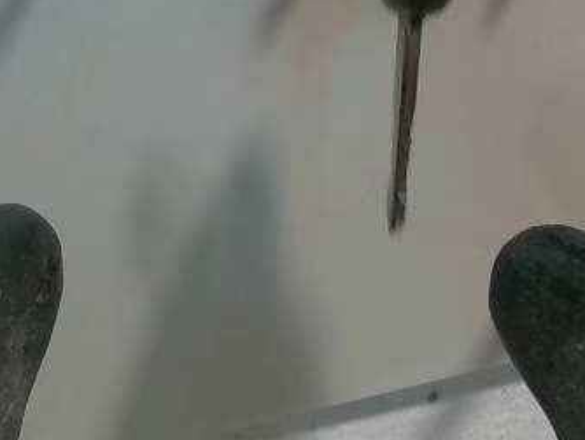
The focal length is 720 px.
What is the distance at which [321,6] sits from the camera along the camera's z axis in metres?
0.174

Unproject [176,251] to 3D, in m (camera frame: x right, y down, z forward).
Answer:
(-0.030, 0.008, 0.182)

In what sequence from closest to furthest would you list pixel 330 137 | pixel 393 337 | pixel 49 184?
pixel 49 184 < pixel 330 137 < pixel 393 337

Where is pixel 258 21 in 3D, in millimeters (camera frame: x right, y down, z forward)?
(-8, -48, 169)

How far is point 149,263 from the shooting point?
0.590 ft

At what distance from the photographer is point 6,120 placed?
154 millimetres

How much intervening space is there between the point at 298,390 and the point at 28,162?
0.344 feet

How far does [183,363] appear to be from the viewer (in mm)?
195

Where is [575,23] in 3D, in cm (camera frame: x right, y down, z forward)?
(7.9, -5.5, 20.6)

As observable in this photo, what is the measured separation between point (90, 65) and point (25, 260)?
0.083 meters

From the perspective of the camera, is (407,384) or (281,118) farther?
(407,384)

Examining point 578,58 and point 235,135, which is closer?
point 235,135

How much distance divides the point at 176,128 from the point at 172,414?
0.082 m

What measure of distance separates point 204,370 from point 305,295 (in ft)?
0.116

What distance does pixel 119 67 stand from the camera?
0.160 m

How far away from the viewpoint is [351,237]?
202 millimetres

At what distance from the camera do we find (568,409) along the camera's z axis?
0.089 meters

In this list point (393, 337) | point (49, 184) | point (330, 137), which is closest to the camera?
point (49, 184)

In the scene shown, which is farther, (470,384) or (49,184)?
(470,384)

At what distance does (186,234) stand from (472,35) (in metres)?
0.092

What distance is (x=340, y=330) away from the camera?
0.213 meters

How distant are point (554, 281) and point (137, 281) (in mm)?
114

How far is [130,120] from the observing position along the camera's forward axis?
0.541ft
